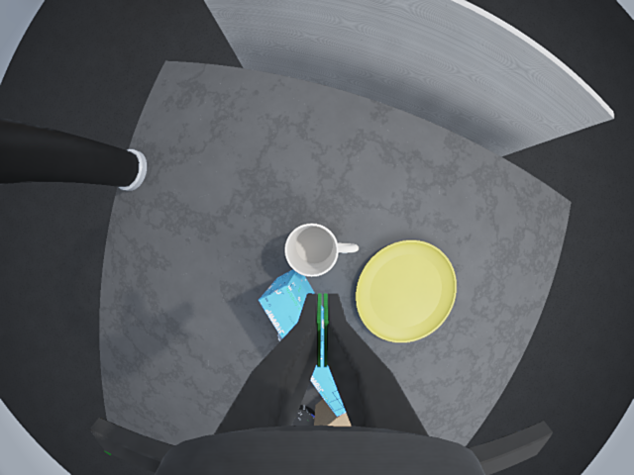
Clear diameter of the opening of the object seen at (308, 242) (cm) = 7.3 cm
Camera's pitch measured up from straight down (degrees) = 4 degrees
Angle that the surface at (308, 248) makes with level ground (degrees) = 0 degrees
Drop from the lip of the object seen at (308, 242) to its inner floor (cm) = 8.2 cm
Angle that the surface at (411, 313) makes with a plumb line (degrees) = 90 degrees
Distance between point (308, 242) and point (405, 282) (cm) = 19.3 cm
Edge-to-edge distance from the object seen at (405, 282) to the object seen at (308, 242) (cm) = 4.1 cm
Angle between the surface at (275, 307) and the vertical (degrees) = 90 degrees
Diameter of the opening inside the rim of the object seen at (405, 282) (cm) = 18.9 cm
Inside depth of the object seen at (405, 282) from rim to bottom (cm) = 1.2 cm
